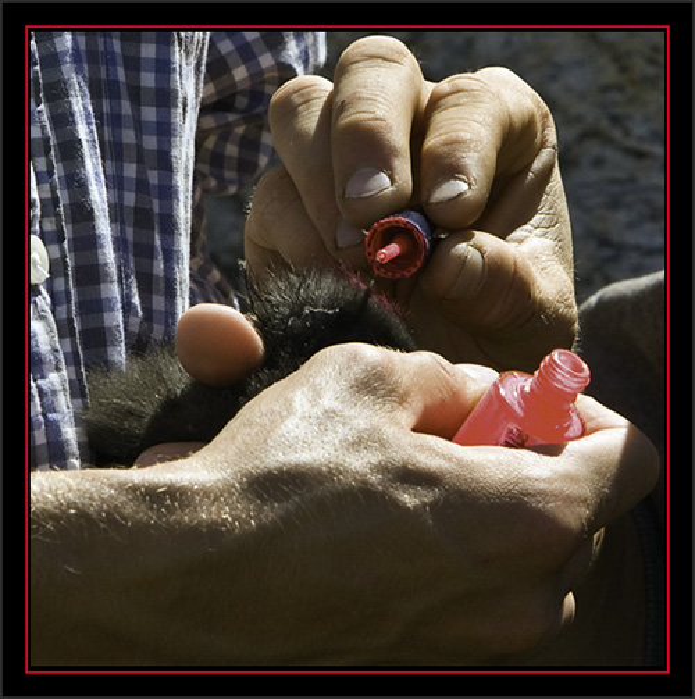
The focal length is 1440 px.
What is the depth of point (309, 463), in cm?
32.0
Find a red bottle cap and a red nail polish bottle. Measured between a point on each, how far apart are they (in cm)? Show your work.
Red bottle cap: at (399, 245), depth ≈ 38.3 cm
Red nail polish bottle: at (530, 406), depth ≈ 34.0 cm
Difference across the image ≈ 5.0 cm
Depth difference = 38.3 − 34.0 = 4.3 cm
Total distance = √(difference across the image² + depth difference²) = √(5.0² + 4.3²) = 6.6 cm
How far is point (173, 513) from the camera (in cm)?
31.1
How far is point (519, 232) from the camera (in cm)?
43.9
